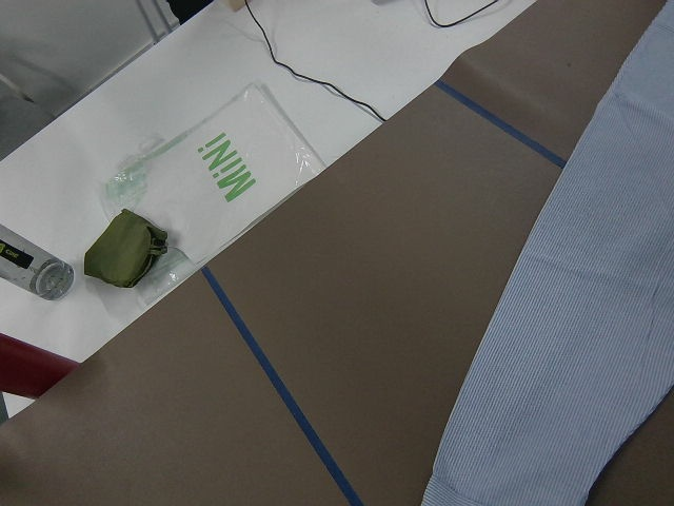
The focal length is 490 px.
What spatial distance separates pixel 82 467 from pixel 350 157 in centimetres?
48.9

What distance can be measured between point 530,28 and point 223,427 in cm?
63.8

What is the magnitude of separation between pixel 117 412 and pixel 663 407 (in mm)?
563

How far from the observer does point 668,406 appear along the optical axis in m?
0.42

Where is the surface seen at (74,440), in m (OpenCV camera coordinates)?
(-0.309, 0.216, 0.573)

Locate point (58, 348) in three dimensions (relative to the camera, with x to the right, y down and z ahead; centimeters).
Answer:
(-44.0, 14.6, 77.0)

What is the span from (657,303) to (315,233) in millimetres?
368

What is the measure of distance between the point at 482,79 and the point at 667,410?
0.44 metres

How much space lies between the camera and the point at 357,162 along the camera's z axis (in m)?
0.64

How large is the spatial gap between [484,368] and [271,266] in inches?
10.91

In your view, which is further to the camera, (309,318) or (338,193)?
(338,193)

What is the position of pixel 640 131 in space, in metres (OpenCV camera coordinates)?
(0.338, -0.139, 0.544)

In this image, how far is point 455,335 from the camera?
50.1cm

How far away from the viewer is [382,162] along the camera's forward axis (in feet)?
2.06

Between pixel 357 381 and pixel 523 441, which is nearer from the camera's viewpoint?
pixel 523 441

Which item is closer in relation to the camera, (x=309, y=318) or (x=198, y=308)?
(x=309, y=318)

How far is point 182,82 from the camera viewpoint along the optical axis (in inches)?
39.52

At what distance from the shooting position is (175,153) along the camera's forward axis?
0.91 meters

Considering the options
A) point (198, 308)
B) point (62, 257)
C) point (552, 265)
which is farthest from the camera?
point (62, 257)

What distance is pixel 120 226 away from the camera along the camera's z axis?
31.66 inches

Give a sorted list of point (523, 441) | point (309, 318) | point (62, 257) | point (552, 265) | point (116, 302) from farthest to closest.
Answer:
point (62, 257) → point (116, 302) → point (309, 318) → point (552, 265) → point (523, 441)

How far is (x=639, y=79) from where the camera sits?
22.65 inches

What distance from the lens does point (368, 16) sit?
0.94 m
